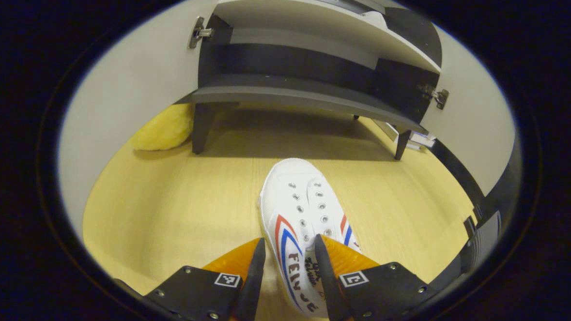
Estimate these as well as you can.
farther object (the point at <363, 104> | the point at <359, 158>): point at <359, 158>
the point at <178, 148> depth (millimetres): 298
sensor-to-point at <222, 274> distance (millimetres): 65
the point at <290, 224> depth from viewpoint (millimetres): 159
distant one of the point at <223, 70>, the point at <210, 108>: point at <223, 70>
